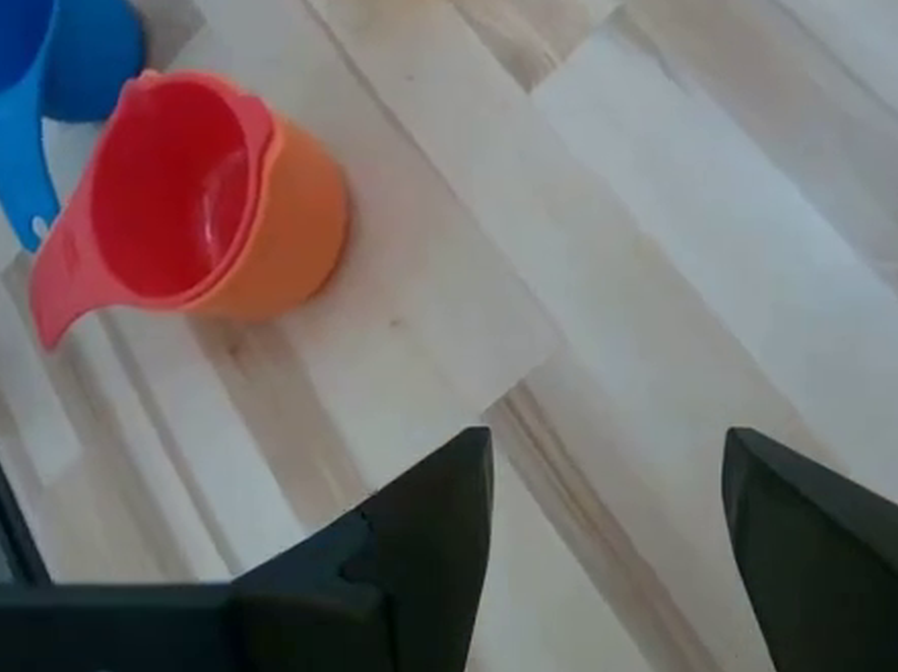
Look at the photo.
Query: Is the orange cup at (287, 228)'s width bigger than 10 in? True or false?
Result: false
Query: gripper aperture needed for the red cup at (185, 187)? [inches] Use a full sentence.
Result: The red cup at (185, 187) has a width of 4.1 in.
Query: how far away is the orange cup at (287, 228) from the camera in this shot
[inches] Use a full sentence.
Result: The distance between the lens and the orange cup at (287, 228) is 9.1 in.
